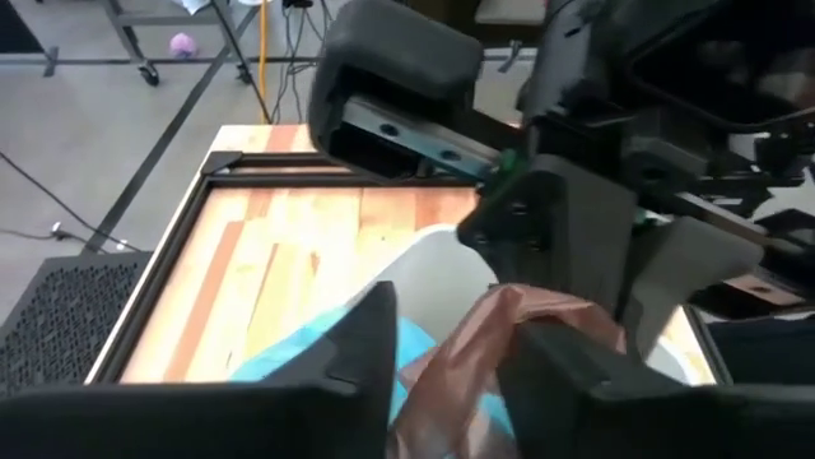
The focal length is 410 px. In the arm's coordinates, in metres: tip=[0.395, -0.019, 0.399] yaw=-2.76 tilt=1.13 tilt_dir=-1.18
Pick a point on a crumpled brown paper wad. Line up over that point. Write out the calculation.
Crumpled brown paper wad: pixel (502, 334)
Going straight down, the gripper lands: below the picture
Error right in the picture ≈ 0.009 m
Error up in the picture ≈ -0.017 m, after correcting for the viewing angle (in raw pixels, the point is above the landing spot)
Picture right, in the arm's axes = (cos(yaw), sin(yaw)) = (cos(-2.76), sin(-2.76)) = (-0.928, -0.372)
Picture up, in the arm's axes = (-sin(yaw), cos(yaw)) = (0.372, -0.928)
Move = error right × picture right + error up × picture up = 0.009 × (-0.928, -0.372) + (-0.017) × (0.372, -0.928) = (-0.015, 0.012) m
Target = tip + move = (0.395, -0.019) + (-0.015, 0.012) = (0.380, -0.007) m
Length of the move = √((-0.015)² + 0.012²) = 0.019 m
Lined up before moving (within 0.02 m)? 0.019 < 0.02, so yes
